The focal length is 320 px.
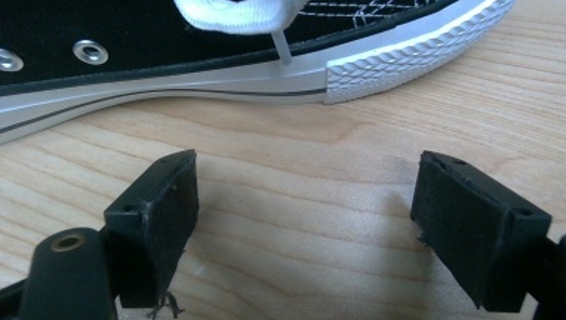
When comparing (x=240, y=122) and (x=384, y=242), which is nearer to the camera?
(x=384, y=242)

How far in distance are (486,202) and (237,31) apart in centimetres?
6.0

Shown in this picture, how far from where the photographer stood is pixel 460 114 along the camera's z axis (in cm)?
12.6

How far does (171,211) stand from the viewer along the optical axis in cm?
7.2

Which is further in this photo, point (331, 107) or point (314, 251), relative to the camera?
point (331, 107)

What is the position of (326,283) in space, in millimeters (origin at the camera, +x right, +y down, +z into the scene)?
(13, 37, 95)

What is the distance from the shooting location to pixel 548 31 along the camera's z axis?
0.487ft

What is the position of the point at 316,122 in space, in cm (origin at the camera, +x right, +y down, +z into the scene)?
(1.3, -1.4, 12.4)

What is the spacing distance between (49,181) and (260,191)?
0.075 m

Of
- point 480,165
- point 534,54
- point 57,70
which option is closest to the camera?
point 57,70

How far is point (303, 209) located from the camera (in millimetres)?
107

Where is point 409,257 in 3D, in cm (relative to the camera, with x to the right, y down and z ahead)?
(3.9, 3.0, 9.9)

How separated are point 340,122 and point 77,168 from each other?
3.85 inches

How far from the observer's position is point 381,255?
0.327 ft

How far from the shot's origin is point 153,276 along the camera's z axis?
6.3 centimetres

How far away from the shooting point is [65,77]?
93 millimetres

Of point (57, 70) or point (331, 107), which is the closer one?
point (57, 70)

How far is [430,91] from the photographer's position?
131 mm

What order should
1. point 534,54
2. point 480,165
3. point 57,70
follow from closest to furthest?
point 57,70 → point 480,165 → point 534,54

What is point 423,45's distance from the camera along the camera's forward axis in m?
0.104

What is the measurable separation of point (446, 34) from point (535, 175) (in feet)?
0.191

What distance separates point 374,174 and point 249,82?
5.3 centimetres

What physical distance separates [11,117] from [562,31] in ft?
0.742
